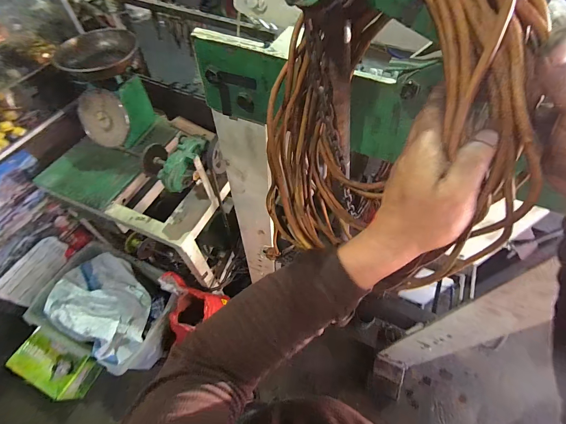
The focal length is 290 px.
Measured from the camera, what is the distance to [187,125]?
107.4cm

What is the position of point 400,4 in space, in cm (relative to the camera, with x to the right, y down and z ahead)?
(10.3, -18.2, 25.1)

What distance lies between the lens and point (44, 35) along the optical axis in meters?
0.946

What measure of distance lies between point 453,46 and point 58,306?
4.419ft

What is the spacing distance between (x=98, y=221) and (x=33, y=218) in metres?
0.206

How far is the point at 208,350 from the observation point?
11.57 inches

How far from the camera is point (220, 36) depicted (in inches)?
16.50

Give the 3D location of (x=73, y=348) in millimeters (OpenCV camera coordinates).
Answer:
(-794, 518, 1090)

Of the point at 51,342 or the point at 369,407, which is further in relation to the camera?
the point at 369,407

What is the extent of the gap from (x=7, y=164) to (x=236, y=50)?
0.930m

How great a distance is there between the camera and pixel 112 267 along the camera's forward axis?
1183 millimetres

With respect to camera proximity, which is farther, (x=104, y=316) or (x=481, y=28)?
(x=104, y=316)

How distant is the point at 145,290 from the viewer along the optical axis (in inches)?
46.93

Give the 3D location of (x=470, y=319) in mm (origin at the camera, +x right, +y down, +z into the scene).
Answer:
(464, 266, 712)

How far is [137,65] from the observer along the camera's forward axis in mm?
1054

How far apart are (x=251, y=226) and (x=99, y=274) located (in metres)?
0.750

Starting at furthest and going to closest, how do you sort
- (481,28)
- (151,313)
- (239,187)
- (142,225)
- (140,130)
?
1. (151,313)
2. (140,130)
3. (142,225)
4. (239,187)
5. (481,28)

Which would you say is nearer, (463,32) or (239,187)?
(463,32)

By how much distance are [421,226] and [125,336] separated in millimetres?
1206

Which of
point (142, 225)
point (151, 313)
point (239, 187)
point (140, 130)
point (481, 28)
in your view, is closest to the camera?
point (481, 28)

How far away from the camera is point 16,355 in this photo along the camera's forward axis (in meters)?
1.044

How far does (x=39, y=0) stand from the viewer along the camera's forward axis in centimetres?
88.8

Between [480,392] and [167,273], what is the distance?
1.437 metres
